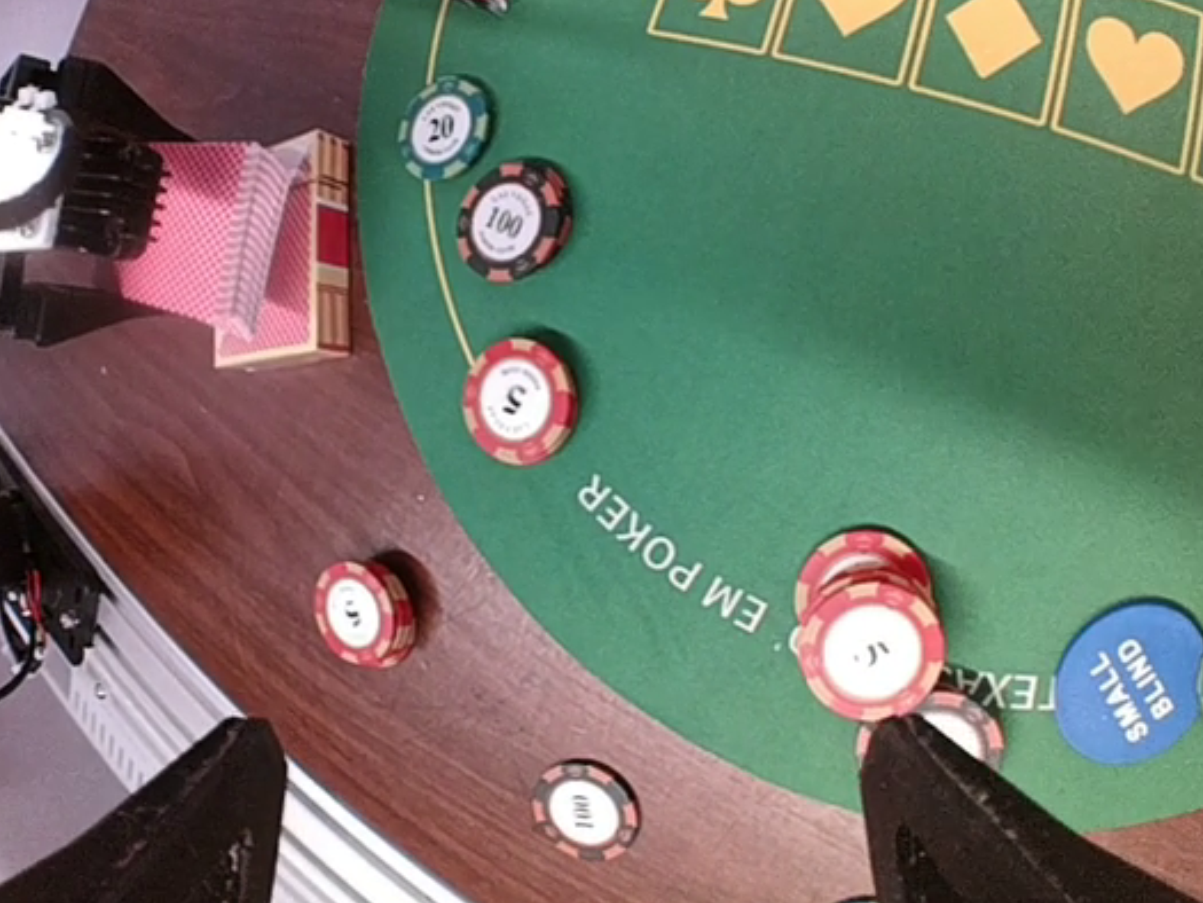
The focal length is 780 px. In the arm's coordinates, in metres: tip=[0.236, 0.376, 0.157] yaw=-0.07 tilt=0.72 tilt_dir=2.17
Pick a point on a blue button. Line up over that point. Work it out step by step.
Blue button: pixel (1128, 707)
Going straight down, the gripper lands at: (800, 594)
Error right in the picture ≈ 0.099 m
Error up in the picture ≈ -0.037 m
Picture right, in the arm's axes = (cos(yaw), sin(yaw)) = (cos(-0.07), sin(-0.07)) = (0.998, -0.070)
Picture up, in the arm's axes = (-sin(yaw), cos(yaw)) = (0.070, 0.998)
Move = error right · picture right + error up · picture up = 0.099 · (0.998, -0.070) + (-0.037) · (0.070, 0.998) = (0.096, -0.044) m
Goal = tip + move = (0.236, 0.376) + (0.096, -0.044) = (0.332, 0.332) m
Distance to move = √(0.096² + (-0.044)²) = 0.106 m
Lined up before moving (within 0.02 m)? 0.106 ≥ 0.02, so no
